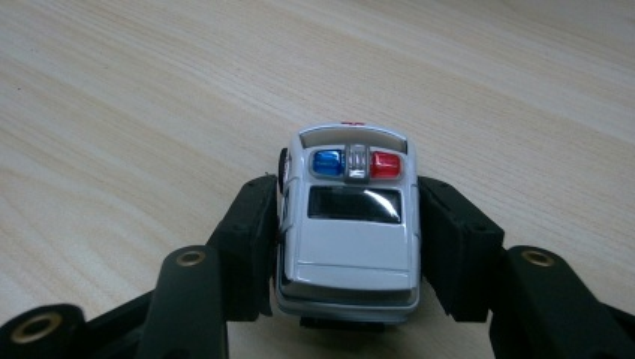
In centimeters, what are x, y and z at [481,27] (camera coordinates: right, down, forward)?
(7.6, -7.0, 14.9)

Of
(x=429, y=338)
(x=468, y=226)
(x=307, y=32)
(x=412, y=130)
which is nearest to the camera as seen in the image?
(x=468, y=226)

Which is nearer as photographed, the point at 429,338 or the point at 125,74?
the point at 429,338

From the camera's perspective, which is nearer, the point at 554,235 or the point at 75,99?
the point at 554,235

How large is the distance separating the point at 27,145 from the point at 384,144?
13.6cm

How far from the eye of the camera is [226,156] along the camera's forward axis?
124 mm

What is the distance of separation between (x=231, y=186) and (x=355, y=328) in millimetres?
65

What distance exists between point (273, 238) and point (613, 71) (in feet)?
0.53

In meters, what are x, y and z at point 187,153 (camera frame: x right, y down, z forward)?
(-0.049, -0.010, 0.124)

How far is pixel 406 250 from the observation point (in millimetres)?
73

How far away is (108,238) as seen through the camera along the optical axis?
111mm

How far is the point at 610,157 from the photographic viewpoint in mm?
122

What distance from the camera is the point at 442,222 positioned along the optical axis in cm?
7.5

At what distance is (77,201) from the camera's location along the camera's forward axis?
4.59 inches

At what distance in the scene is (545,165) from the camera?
0.397ft

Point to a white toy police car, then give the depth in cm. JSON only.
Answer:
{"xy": [349, 240], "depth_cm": 7.4}

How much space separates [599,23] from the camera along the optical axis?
0.15 metres

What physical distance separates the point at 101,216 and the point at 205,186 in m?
0.04
